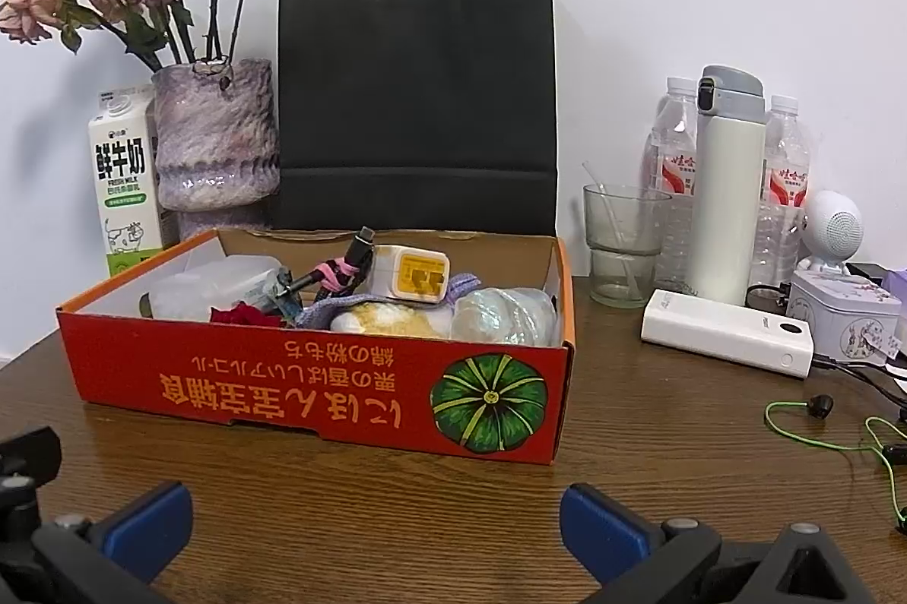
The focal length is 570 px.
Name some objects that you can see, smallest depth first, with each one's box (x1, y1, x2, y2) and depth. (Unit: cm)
red cardboard box: [57, 230, 575, 463]; 28.0 cm
white power bank: [641, 290, 813, 378]; 37.6 cm
white thermos bottle: [687, 66, 766, 305]; 38.0 cm
clear plastic water bottle: [750, 96, 810, 286]; 45.8 cm
clear drinking glass: [583, 184, 671, 308]; 46.4 cm
clear plastic water bottle: [651, 77, 697, 291]; 48.4 cm
flower vase: [154, 59, 280, 239]; 49.7 cm
milk carton: [89, 86, 177, 276]; 53.0 cm

